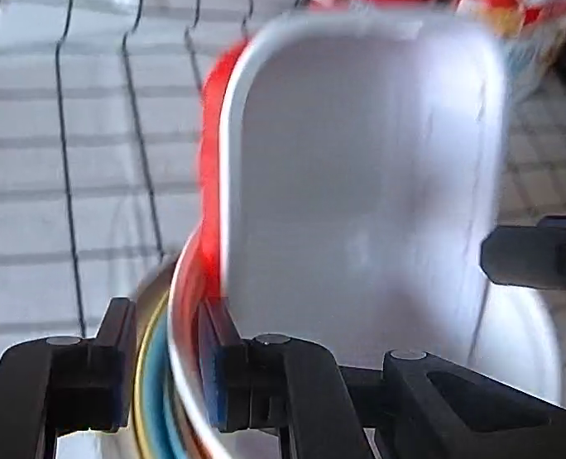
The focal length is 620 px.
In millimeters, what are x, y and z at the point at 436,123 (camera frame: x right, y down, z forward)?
(49, -32, 190)

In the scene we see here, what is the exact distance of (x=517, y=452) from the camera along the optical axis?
72 mm

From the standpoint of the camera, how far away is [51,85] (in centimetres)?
37.1

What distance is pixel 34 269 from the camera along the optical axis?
0.309m

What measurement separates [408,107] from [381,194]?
2.9 cm

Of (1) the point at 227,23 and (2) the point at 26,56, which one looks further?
(1) the point at 227,23

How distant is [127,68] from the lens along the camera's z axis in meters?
0.400

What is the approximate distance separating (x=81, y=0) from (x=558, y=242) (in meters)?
0.329

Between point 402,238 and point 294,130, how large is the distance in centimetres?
4.9

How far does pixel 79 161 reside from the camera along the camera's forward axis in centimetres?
35.0

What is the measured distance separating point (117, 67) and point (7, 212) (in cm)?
13.5

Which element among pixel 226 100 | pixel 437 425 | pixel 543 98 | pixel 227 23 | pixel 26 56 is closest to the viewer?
pixel 437 425

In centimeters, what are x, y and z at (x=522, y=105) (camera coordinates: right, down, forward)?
(22.0, -10.5, 52.4)

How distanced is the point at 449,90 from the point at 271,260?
77 mm

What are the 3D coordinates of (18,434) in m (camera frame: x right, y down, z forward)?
(-0.031, 0.026, 0.068)

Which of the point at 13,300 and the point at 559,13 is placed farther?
the point at 559,13

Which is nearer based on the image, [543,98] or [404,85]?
[404,85]

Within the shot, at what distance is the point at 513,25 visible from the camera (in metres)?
0.427

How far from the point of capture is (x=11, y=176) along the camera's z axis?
32.9 centimetres

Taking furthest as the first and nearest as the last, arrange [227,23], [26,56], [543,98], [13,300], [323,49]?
1. [543,98]
2. [227,23]
3. [26,56]
4. [13,300]
5. [323,49]

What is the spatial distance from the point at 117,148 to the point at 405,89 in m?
0.221

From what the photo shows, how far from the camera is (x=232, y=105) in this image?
0.145 metres

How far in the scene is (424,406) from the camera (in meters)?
0.083
